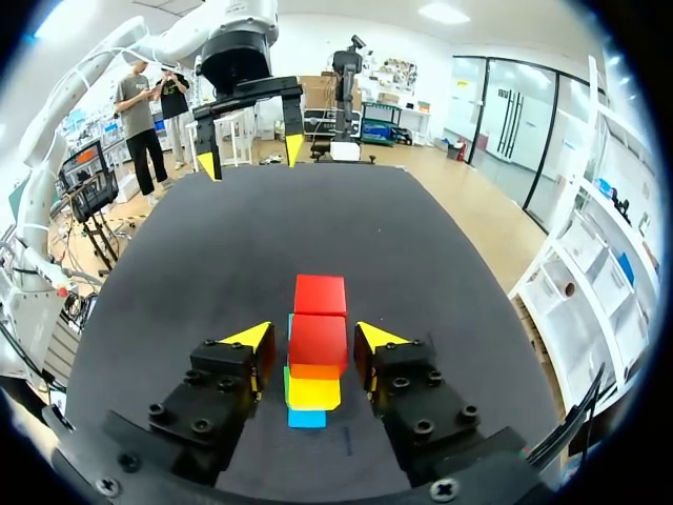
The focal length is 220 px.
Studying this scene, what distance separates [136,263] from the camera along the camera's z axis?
0.934 feet

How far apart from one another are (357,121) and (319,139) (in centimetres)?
74.2

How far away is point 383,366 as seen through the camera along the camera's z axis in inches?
2.70

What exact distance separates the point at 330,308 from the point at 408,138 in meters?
4.715

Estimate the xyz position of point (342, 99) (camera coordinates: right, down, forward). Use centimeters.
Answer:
(21.9, -159.0, 204.2)

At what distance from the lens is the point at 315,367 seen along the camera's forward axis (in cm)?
10.1

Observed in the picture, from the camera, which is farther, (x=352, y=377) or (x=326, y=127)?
(x=326, y=127)

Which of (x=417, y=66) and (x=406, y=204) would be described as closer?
(x=406, y=204)

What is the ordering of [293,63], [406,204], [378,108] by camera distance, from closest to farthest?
[406,204]
[293,63]
[378,108]

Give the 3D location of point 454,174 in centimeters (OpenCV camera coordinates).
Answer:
(210.0, -113.0, 294.6)

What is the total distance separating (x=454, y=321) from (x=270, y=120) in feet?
13.300

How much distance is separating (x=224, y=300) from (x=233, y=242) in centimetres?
11.4

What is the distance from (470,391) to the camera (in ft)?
0.547

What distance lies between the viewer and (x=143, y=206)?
1.868 m

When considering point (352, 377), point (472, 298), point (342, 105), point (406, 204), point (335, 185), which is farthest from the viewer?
point (342, 105)

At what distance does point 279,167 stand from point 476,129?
4497 millimetres

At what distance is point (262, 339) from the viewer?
93 millimetres

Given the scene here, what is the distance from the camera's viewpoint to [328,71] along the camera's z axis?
3066 mm

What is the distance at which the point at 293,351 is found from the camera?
0.103m

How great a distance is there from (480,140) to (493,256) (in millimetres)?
3155

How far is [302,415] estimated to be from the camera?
140 mm

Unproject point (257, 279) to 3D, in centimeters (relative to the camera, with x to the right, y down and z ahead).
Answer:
(-8.7, 4.5, 28.7)
